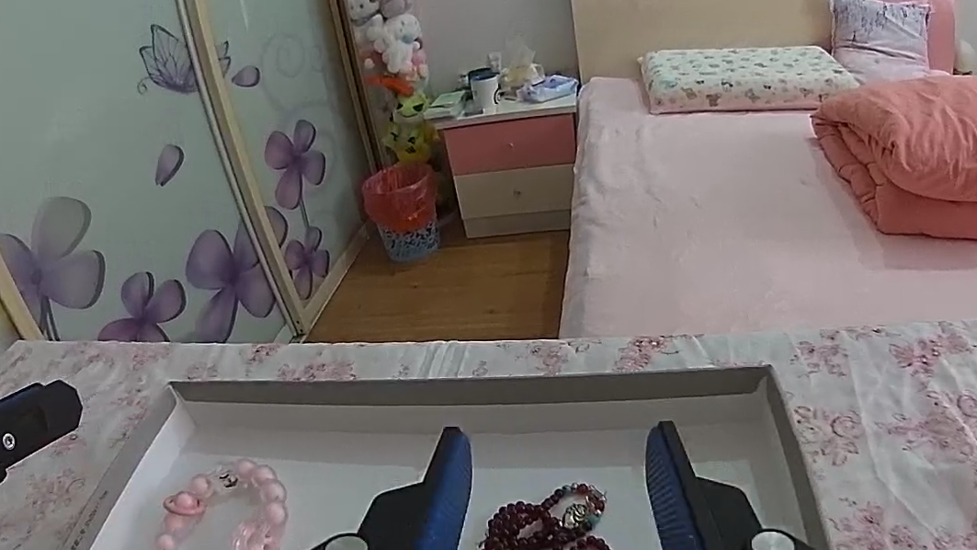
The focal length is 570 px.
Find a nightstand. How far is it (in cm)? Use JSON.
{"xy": [512, 158], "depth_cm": 185.8}
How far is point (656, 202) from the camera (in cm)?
113.8
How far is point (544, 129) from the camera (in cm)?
178.9
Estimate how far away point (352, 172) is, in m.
2.061
